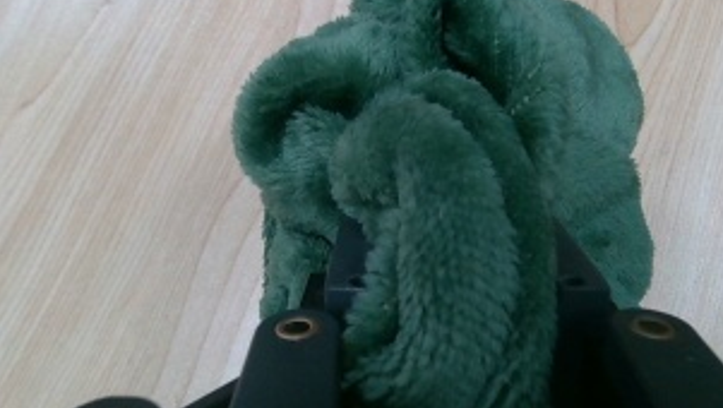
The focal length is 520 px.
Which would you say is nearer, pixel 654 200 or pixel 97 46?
pixel 654 200

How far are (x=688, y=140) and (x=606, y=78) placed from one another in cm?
10.1

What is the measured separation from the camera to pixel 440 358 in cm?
6.2

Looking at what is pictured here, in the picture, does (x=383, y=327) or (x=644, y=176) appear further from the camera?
(x=644, y=176)

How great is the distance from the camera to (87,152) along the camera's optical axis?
214 mm

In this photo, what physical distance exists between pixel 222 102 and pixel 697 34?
0.623 feet

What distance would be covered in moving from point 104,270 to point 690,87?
234mm

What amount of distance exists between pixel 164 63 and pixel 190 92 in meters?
0.018

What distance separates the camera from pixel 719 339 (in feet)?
0.564

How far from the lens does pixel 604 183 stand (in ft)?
0.335

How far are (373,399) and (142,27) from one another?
0.687ft

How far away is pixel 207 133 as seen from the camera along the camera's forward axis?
0.210m

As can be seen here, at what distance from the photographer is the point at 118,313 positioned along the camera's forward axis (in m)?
0.198

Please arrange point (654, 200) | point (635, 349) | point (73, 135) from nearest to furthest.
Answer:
point (635, 349)
point (654, 200)
point (73, 135)

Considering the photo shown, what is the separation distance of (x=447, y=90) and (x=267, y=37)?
15.8 centimetres

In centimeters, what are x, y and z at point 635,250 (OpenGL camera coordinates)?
(5.9, -1.0, -10.9)

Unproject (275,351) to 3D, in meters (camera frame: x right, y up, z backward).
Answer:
(-0.011, -0.019, -0.068)

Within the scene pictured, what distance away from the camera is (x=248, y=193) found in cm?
20.3

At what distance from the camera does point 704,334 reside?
0.567 feet

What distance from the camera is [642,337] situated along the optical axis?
0.066 m

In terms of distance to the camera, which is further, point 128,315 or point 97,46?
point 97,46

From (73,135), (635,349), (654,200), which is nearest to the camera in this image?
(635,349)

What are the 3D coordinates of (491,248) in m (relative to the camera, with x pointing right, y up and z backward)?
(0.016, -0.006, -0.064)
